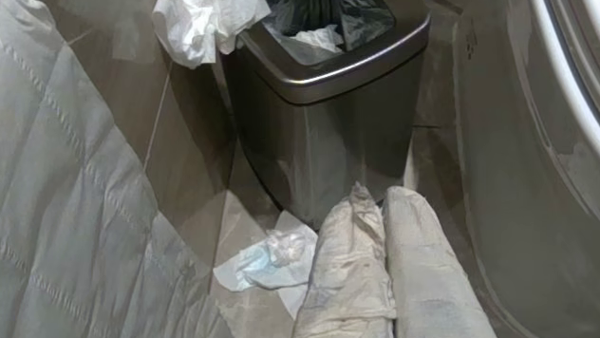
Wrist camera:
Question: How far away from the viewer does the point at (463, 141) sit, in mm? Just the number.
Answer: 867

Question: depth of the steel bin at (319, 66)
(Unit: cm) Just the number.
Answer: 57.6

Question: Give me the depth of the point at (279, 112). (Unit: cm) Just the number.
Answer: 61.5

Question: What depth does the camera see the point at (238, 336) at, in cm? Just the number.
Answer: 73.2

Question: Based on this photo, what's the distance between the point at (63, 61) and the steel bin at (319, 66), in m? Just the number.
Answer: 0.378

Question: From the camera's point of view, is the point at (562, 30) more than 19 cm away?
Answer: yep

